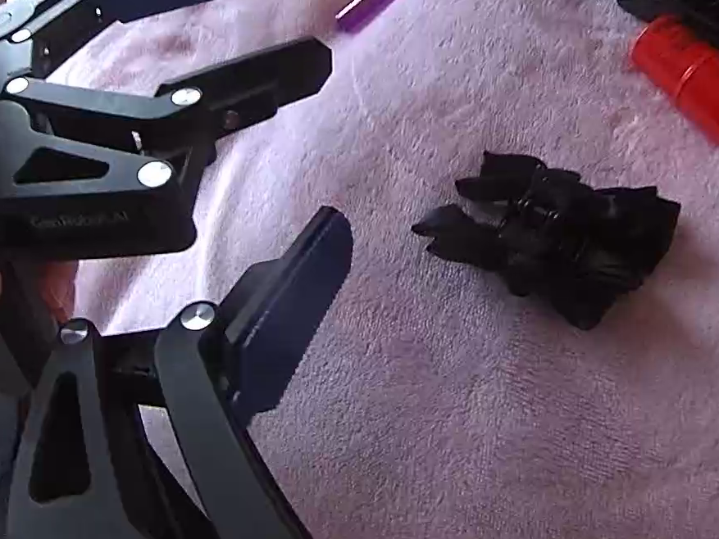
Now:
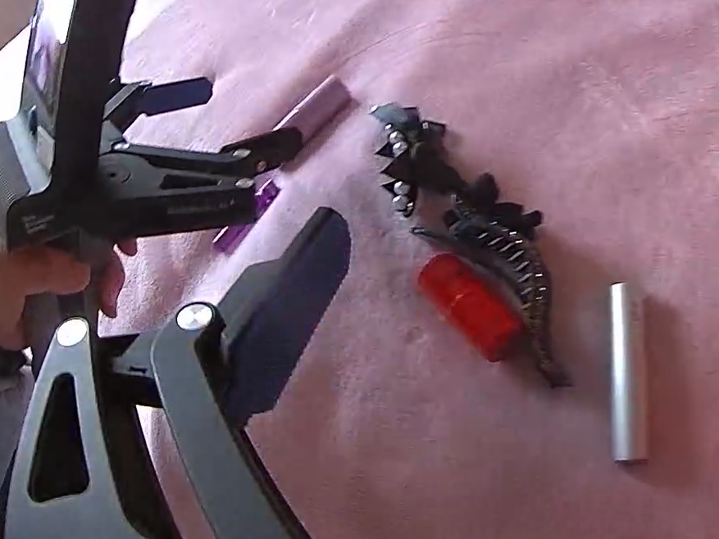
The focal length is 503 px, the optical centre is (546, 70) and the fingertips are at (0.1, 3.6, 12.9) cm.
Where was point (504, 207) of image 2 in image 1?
out of view
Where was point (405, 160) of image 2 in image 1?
out of view
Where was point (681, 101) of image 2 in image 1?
out of view
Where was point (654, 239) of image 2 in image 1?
out of view
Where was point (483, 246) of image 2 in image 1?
[717, 13]
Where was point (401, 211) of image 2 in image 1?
out of view
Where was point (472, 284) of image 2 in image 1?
[711, 51]
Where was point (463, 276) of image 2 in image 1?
[693, 46]
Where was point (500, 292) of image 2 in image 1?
out of view
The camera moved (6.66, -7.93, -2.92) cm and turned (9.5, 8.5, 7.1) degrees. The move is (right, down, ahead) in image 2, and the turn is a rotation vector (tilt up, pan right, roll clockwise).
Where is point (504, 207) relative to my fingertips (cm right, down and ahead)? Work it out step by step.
Match in image 1: out of view, so can't triangulate
Estimated depth ≈ 23.0 cm
Right of the camera ≈ -2.0 cm
Down from the camera ≈ 6.4 cm
Offset = (right, down, depth) - fingertips = (-2.0, 6.4, 23.0) - (0.1, 3.6, 12.9) = (-2.1, 2.8, 10.1) cm
Between the fingers? no
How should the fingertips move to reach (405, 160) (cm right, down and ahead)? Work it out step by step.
Match in image 1: out of view, so can't triangulate
Estimated depth ≈ 25.2 cm
Right of the camera ≈ -7.3 cm
Down from the camera ≈ 4.6 cm
Offset = (right, down, depth) - fingertips = (-7.3, 4.6, 25.2) - (0.1, 3.6, 12.9) = (-7.4, 1.0, 12.3) cm
Between the fingers? no
